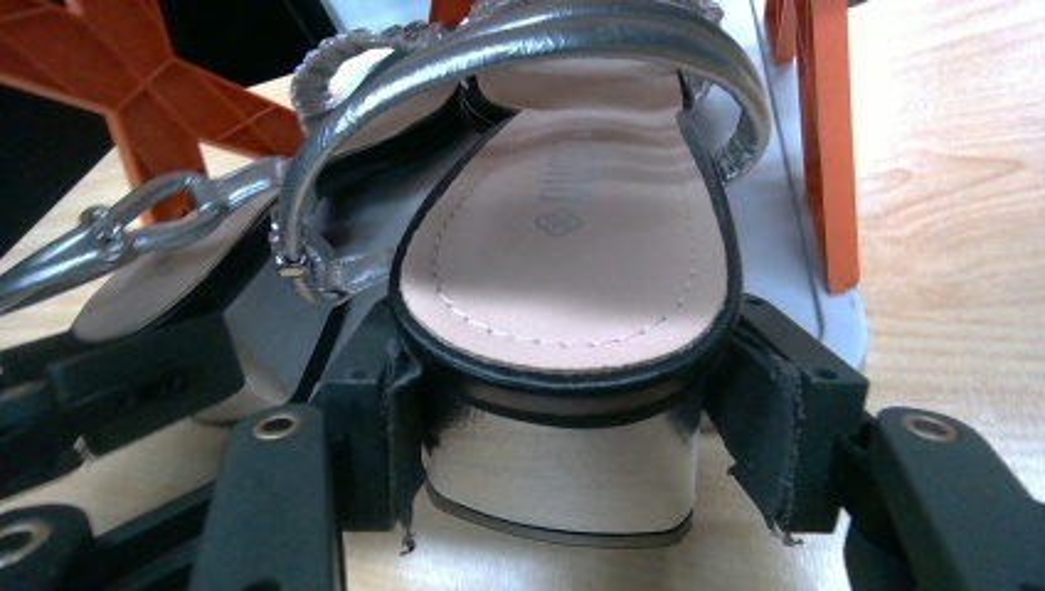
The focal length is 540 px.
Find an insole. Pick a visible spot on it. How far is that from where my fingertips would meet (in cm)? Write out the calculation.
Where the fingertips would meet: at (563, 325), depth ≈ 11.2 cm
Insole: at (563, 279), depth ≈ 8.1 cm
Ahead = object depth - fingertip depth = 8.1 - 11.2 = -3.1 cm
Right of the fingertips ≈ -0.3 cm
Down from the fingertips ≈ -0.9 cm
Total distance = √(ahead² + right² + down²) = √((-3.1)² + (-0.3)² + (-0.9)²) = 3.2 cm
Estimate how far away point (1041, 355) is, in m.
0.12
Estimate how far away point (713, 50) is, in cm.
8.2
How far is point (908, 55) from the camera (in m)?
0.19
